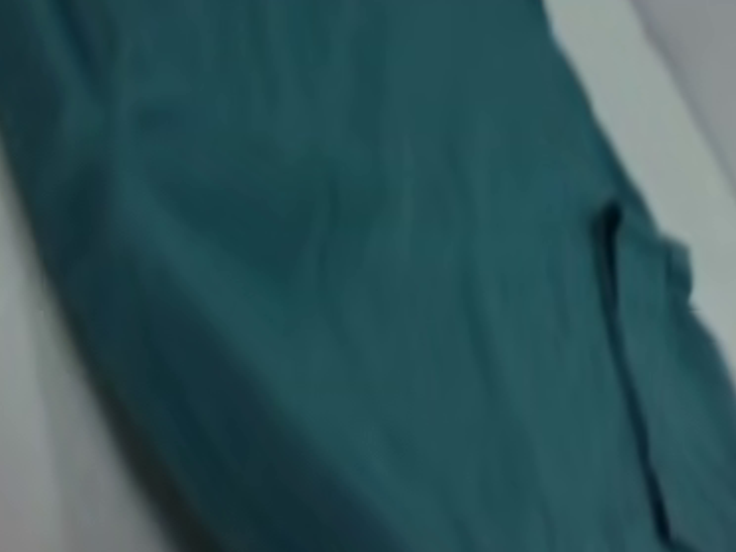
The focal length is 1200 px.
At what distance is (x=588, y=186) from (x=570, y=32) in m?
0.195

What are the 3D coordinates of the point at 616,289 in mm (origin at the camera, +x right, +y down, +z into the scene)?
(115, 6, 574)

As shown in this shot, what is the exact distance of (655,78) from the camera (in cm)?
92.8

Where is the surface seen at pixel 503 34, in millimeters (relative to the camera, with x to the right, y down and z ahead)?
(70, -125, 623)

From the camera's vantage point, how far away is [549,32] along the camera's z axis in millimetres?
685

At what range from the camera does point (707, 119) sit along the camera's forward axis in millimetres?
966

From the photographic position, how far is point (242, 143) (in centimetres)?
36.3

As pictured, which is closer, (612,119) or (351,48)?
(351,48)

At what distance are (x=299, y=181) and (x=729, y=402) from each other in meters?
0.329

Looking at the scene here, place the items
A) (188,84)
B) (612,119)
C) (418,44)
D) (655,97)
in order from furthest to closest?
(655,97) > (612,119) > (418,44) > (188,84)

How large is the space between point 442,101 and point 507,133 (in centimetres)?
5.6

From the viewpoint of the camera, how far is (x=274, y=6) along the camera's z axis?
1.410 feet

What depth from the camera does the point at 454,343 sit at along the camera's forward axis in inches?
16.56

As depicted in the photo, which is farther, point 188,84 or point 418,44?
point 418,44

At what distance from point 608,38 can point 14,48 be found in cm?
63.2

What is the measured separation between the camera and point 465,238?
0.467 m

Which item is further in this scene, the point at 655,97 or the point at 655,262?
the point at 655,97

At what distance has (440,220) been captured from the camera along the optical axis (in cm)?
45.7

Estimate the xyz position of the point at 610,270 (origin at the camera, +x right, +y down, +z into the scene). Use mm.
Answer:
(115, -3, 587)

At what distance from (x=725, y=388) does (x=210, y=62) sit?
360 millimetres

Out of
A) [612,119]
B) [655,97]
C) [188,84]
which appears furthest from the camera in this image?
[655,97]

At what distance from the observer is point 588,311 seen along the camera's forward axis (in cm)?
53.9

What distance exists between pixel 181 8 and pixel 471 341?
154mm
